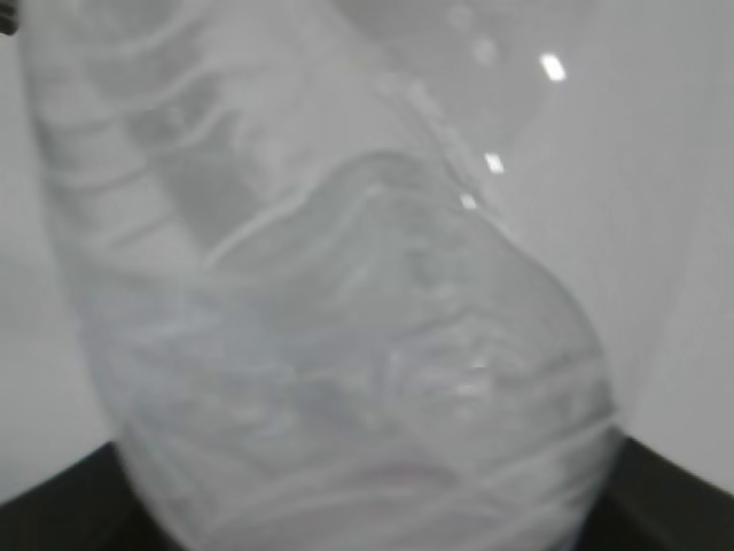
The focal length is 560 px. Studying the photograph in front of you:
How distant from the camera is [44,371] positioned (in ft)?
0.922

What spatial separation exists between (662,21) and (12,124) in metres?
0.406

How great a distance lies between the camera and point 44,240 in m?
0.318

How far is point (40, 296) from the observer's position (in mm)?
300

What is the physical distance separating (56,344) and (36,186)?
98 mm

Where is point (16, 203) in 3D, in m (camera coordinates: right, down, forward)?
(-0.198, -0.029, 0.318)

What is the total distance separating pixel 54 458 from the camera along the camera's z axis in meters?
0.264

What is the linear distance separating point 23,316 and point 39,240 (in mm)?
50

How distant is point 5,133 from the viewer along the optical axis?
335mm

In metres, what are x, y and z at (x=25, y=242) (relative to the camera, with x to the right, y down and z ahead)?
(-0.188, -0.007, 0.310)

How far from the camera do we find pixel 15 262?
0.299 m

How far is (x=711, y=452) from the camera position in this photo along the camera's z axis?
1.164 ft

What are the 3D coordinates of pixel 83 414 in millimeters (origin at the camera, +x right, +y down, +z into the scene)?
(-144, 80, 285)

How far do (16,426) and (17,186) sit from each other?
0.141 metres

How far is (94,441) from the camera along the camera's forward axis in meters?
0.284

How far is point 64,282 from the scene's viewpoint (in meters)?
0.311
